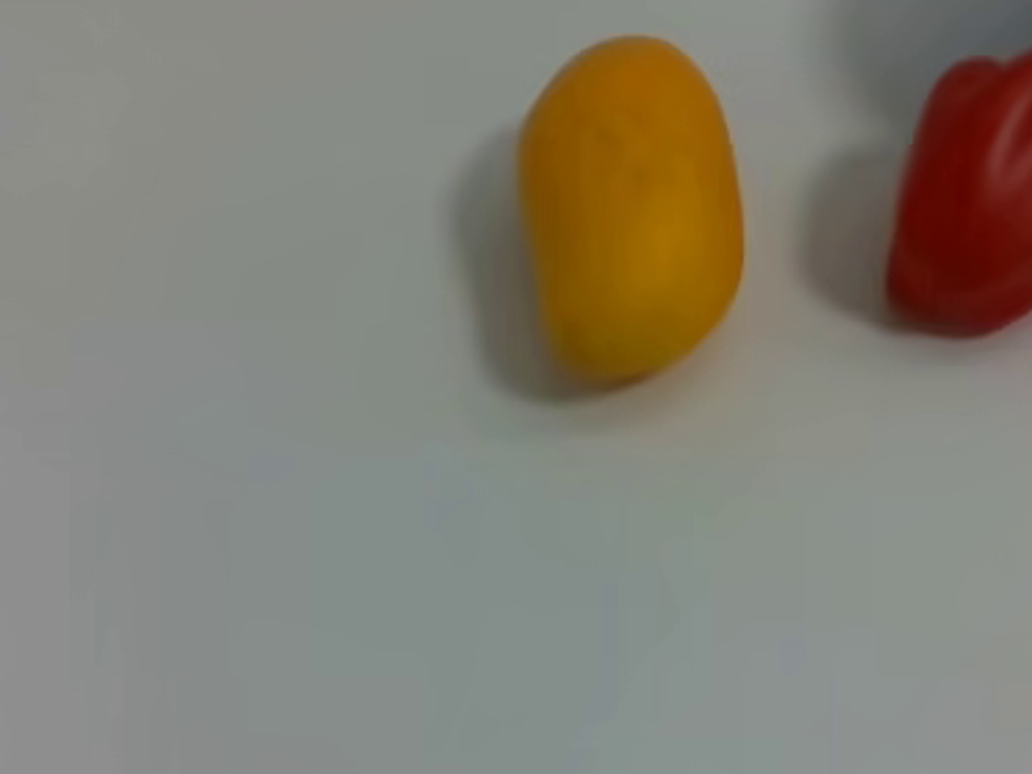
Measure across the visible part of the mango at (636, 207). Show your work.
Actual size ≈ 5.5 cm
Endpoints: (524, 228), (739, 189)
Size in the image = sqrt((739 - 524)^2 + (228 - 189)^2) = 219 px
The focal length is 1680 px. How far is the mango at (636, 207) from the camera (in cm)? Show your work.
Distance = focal length * actual size / size in the image = 1680 * 5.5 / 219 = 42.2 cm
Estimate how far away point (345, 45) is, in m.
0.516
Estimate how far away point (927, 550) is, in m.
0.394
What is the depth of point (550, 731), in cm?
36.2
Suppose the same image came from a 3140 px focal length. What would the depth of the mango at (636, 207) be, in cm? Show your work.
Distance = focal length * actual size / size in the image = 3140 * 5.5 / 219 = 78.9 cm
